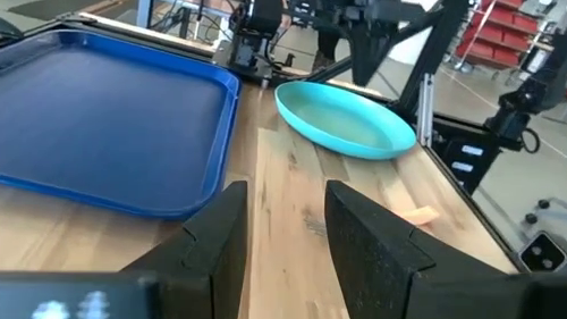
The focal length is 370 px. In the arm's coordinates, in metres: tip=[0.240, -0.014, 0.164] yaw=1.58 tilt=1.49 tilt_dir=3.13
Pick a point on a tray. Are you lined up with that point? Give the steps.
Tray: pixel (82, 116)
Where the gripper would land if it went straight down: below the picture
Offset right in the picture ≈ -0.203 m
Offset up in the picture ≈ 0.343 m
Picture right, in the arm's axes = (cos(yaw), sin(yaw)) = (cos(1.58), sin(1.58)) = (-0.009, 1.000)
Picture up, in the arm's axes = (-sin(yaw), cos(yaw)) = (-1.000, -0.009)
Move = offset right × picture right + offset up × picture up = -0.203 × (-0.009, 1.000) + 0.343 × (-1.000, -0.009) = (-0.341, -0.206) m
Target = tip + move = (0.240, -0.014) + (-0.341, -0.206) = (-0.101, -0.220) m
Distance to move = √((-0.341)² + (-0.206)²) = 0.398 m
Lined up (within 0.02 m)? 0.398 ≥ 0.02, so no
